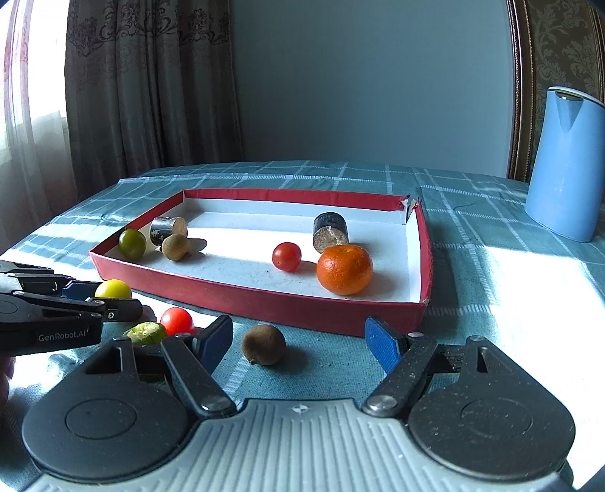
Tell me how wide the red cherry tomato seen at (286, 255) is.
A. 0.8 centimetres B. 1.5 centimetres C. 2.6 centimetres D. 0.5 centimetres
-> C. 2.6 centimetres
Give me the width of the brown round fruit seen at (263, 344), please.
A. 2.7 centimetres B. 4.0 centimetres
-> A. 2.7 centimetres
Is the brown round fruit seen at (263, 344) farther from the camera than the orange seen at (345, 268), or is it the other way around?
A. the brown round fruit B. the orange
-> B. the orange
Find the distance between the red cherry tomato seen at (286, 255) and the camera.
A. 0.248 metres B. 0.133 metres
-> A. 0.248 metres
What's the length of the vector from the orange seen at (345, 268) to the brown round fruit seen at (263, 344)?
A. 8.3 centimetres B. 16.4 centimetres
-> A. 8.3 centimetres
